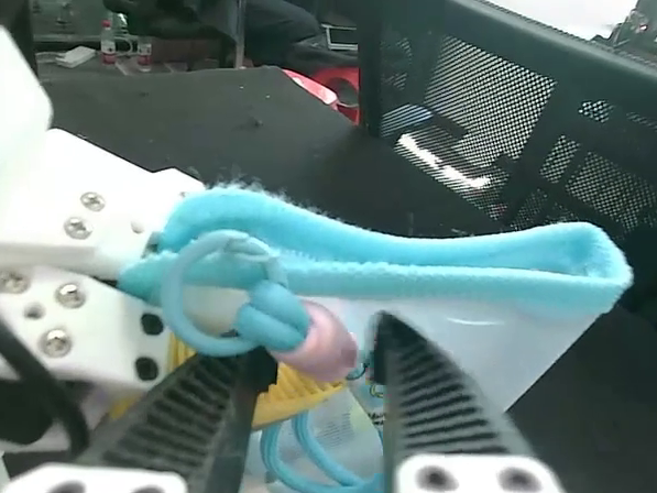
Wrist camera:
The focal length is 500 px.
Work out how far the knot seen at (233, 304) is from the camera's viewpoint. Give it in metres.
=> about 0.121 m
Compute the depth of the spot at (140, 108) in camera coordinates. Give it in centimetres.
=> about 55.3 cm
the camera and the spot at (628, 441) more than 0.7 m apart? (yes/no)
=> no
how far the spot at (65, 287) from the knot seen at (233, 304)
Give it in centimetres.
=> about 3.7 cm
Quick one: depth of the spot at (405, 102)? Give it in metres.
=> about 0.595 m
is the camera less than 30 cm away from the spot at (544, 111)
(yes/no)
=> no
